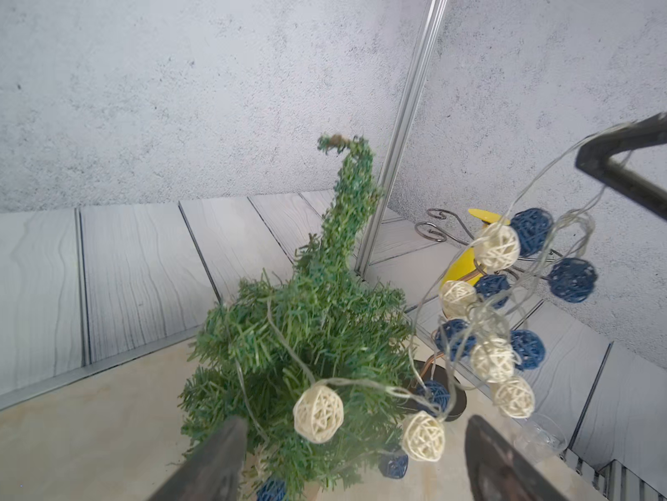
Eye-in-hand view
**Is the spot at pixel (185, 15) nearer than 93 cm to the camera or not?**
Yes.

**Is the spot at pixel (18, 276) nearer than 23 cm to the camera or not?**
No.

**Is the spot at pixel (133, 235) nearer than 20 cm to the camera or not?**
No.

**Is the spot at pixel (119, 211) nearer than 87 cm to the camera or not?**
Yes.

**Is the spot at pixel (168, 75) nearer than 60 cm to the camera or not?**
Yes.

